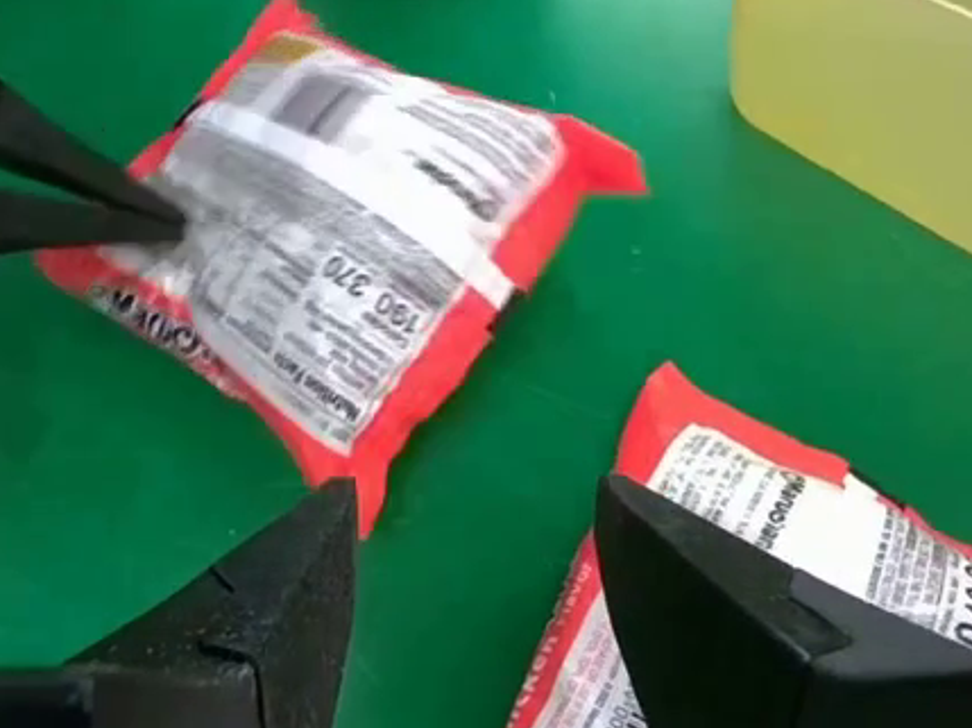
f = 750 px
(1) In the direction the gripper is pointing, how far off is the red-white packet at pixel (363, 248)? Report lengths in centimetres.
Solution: 8.8 cm
